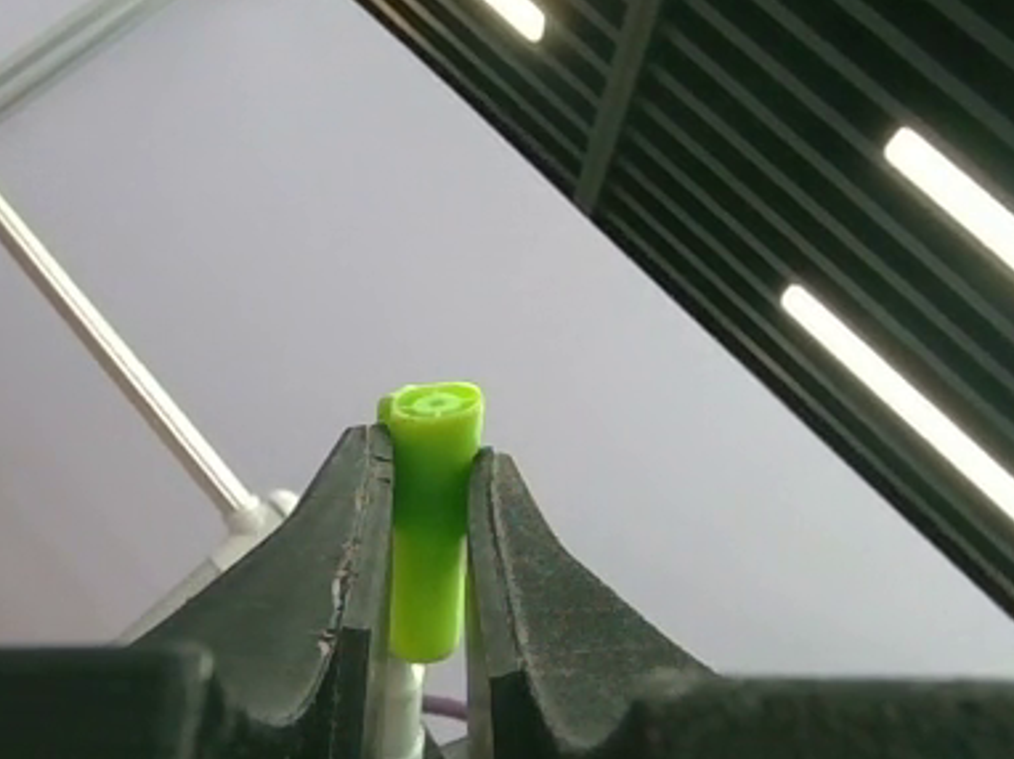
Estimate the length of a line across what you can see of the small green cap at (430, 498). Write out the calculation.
True size ~ 3.6 cm
Endpoints: (430, 386), (430, 662)
Apparent size = 662 - 386 = 276 px
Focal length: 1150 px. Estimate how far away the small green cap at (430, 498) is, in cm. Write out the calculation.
Depth = focal length * true size / apparent size = 1150 * 3.6 / 276 = 15.0 cm
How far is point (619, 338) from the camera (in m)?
0.95
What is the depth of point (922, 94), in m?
2.22
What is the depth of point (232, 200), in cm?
98.5
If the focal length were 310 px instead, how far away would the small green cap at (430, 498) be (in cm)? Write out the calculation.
Depth = focal length * true size / apparent size = 310 * 3.6 / 276 = 4.0 cm
